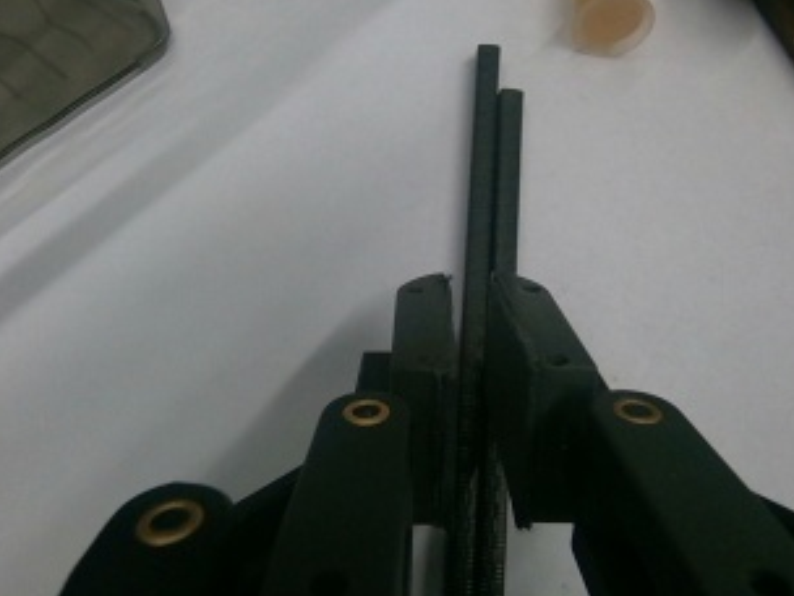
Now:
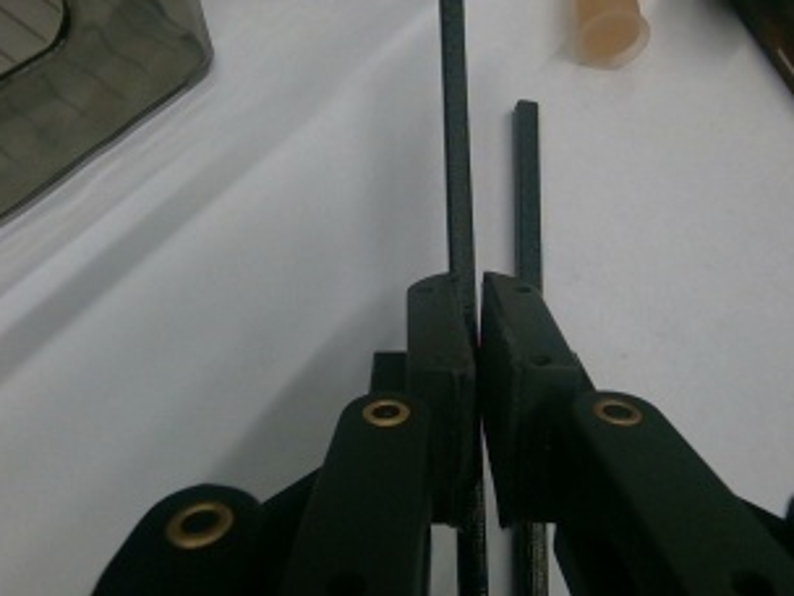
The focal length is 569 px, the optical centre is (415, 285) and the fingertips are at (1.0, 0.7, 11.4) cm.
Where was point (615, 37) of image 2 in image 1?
[616, 22]
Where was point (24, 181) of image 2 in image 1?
out of view
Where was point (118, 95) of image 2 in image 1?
[60, 73]
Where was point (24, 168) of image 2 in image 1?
out of view
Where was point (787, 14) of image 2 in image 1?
out of view
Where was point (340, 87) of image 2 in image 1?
[311, 72]
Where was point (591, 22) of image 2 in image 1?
[590, 3]
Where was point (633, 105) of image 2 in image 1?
[634, 98]
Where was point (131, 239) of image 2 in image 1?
[71, 235]
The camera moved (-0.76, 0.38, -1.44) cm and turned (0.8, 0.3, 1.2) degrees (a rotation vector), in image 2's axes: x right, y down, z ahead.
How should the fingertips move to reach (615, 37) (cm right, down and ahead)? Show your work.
In image 1: (616, 22)
Lens distortion: small
Corrected for the turn = (616, 22) rotated by (-0.8, -0.3, -1.2) degrees = (606, 28)
Disparity in x = 606 - 615 = -9 px, too small to triangulate
Depth by eye ≈ 16.8 cm
Right of the camera = (x - centre x) · depth / focal length = (615 - 415) · 16.8 / 569 = 5.9 cm
Down from the camera = (y - centre y) · depth / focal length = (37 - 285) · 16.8 / 569 = -7.3 cm
Offset = (right, down, depth) - fingertips = (5.9, -7.3, 16.8) - (1.0, 0.7, 11.4) = (4.9, -8.0, 5.4) cm
Between the fingers? no
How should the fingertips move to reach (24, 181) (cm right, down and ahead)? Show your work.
In image 1: out of view, so can't triangulate
Depth by eye ≈ 13.2 cm
Right of the camera = (x - centre x) · depth / focal length = (24 - 415) · 13.2 / 569 = -9.1 cm
Down from the camera = (y - centre y) · depth / focal length = (181 - 285) · 13.2 / 569 = -2.4 cm
Offset = (right, down, depth) - fingertips = (-9.1, -2.4, 13.2) - (1.0, 0.7, 11.4) = (-10.1, -3.1, 1.8) cm
Between the fingers? no
